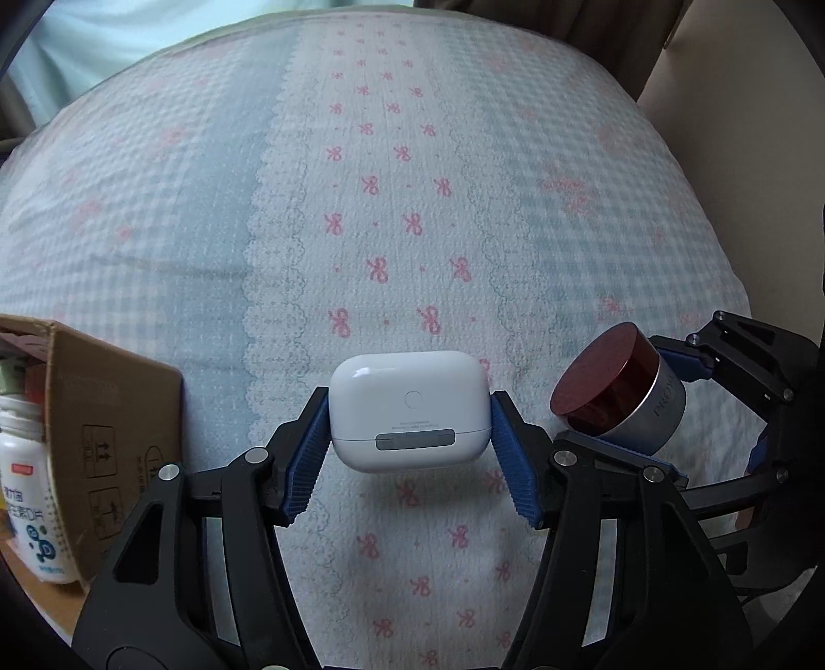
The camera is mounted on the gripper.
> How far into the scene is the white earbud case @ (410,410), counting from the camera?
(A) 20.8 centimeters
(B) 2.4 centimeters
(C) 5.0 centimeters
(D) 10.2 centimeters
D
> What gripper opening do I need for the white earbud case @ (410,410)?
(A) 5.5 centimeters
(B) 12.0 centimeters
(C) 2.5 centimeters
A
